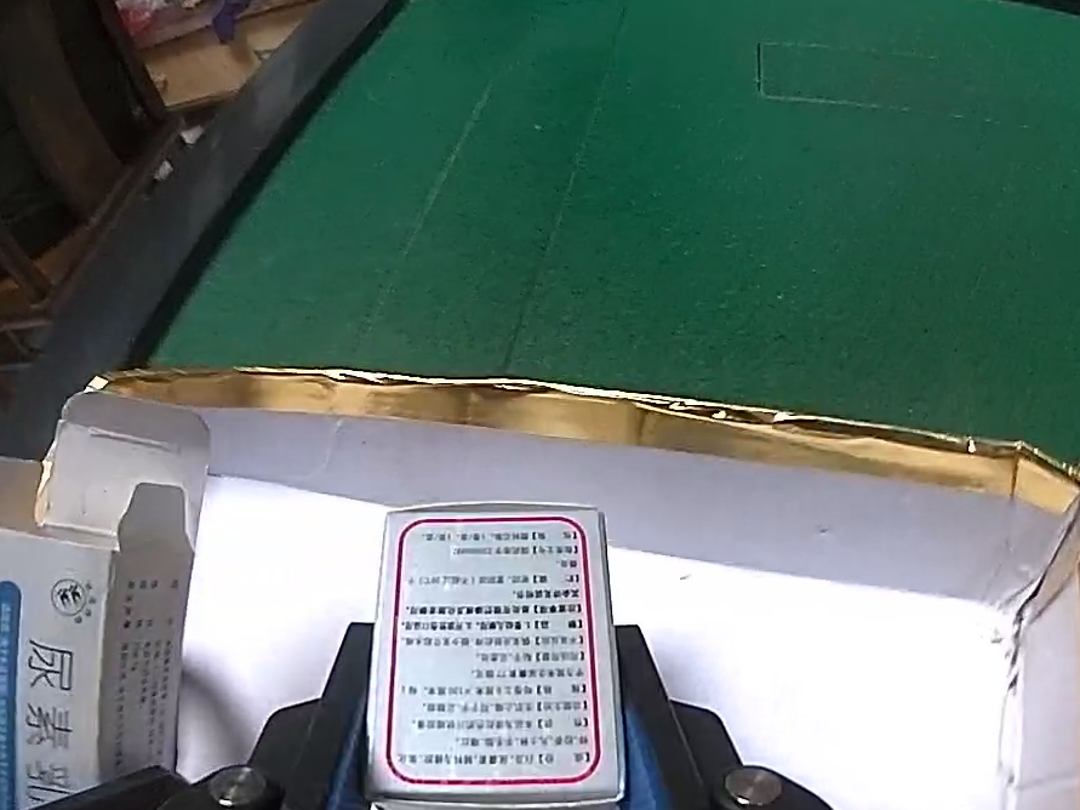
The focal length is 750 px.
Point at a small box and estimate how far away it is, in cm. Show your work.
Position in the image: (497, 699)
Opposite edges: (372, 670), (615, 670)
Apparent span = 615 - 372 = 243 px
Real span ~ 3.4 cm
Depth = focal length * real span / apparent span = 750 * 3.4 / 243 = 10.5 cm
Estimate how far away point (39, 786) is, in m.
0.11
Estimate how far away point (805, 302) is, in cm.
19.0
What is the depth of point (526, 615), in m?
0.10
